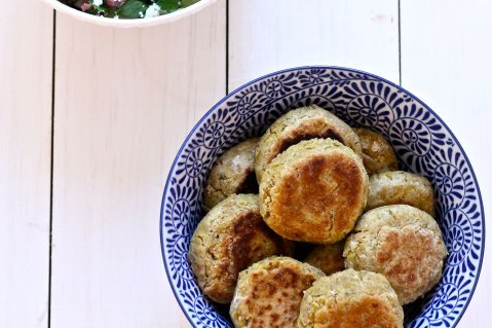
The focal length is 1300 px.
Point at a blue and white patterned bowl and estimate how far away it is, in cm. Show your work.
Location: (413, 156)
Edges: (194, 129), (468, 298)
Span in pixels = √((468 − 194)² + (298 − 129)²) = 322 px
Physical span ≈ 15.8 cm
Distance = focal length × physical span ÷ span in pixels = 1300 × 15.8 ÷ 322 = 63.8 cm
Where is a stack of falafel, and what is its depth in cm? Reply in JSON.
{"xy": [333, 233], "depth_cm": 62.2}
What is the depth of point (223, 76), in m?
0.709
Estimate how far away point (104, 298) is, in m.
0.700
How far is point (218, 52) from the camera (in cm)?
71.0
